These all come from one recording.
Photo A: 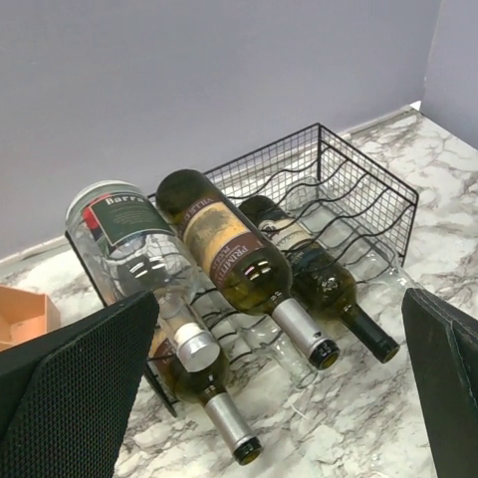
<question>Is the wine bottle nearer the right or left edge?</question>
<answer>right</answer>
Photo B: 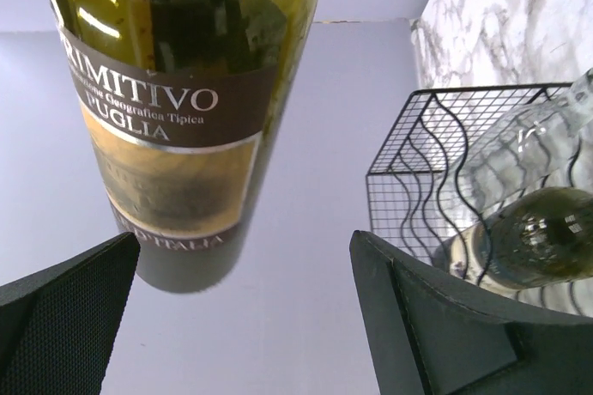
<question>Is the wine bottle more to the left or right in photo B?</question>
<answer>right</answer>
